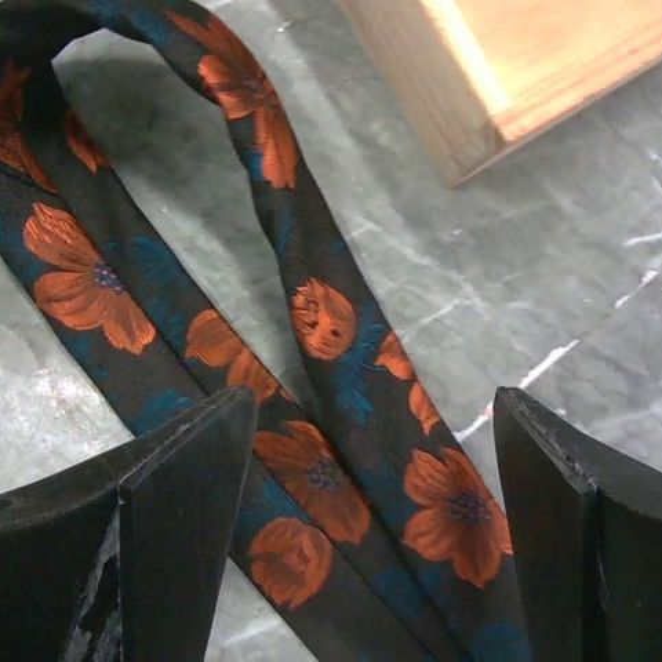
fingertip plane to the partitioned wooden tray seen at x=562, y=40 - 3.9in
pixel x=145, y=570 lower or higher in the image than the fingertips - Lower
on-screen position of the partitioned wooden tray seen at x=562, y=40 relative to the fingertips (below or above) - Above
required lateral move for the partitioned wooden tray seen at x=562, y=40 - Right
